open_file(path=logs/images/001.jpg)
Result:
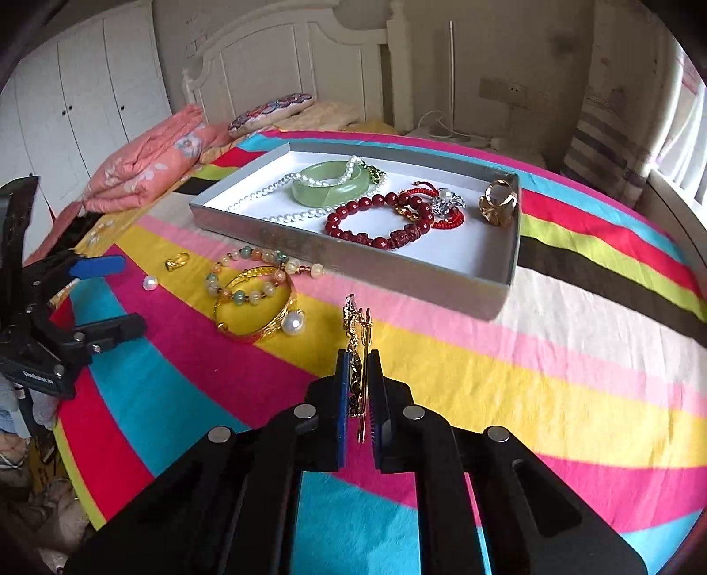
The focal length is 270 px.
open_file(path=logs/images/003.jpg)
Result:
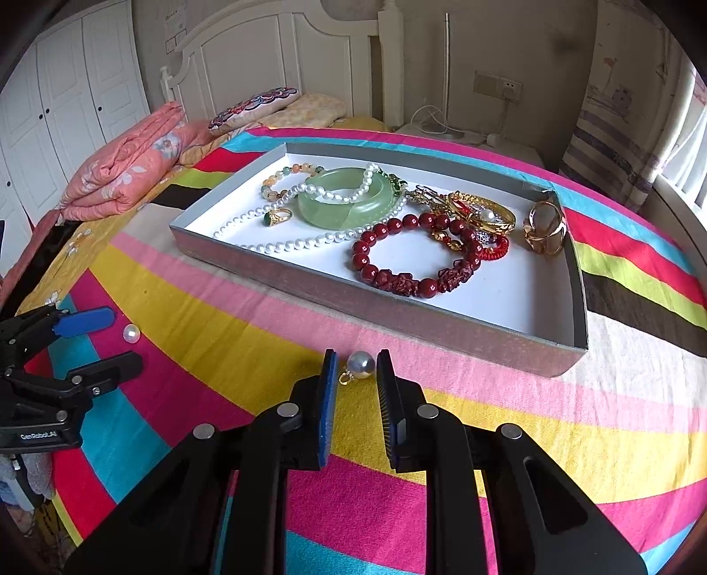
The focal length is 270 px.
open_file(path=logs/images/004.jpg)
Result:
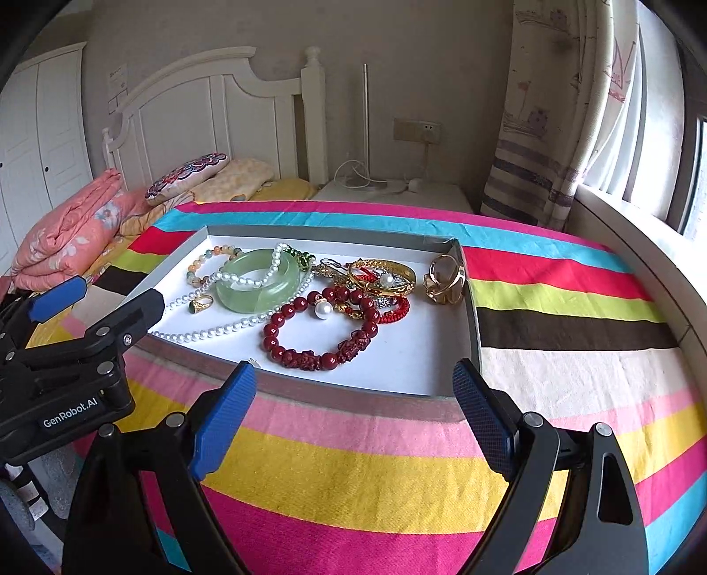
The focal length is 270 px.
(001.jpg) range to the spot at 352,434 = 116 mm.
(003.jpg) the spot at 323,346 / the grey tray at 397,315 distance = 43 mm.
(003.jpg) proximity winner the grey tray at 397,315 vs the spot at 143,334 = The grey tray at 397,315.
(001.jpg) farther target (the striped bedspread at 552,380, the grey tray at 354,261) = The grey tray.
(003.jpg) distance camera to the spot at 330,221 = 194 mm.
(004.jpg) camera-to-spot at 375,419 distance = 147 mm.
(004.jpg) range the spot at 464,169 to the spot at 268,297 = 994 mm.
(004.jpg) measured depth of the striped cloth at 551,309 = 212 mm.
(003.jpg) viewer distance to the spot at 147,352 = 143 mm.
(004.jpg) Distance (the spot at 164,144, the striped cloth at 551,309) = 1618 mm.
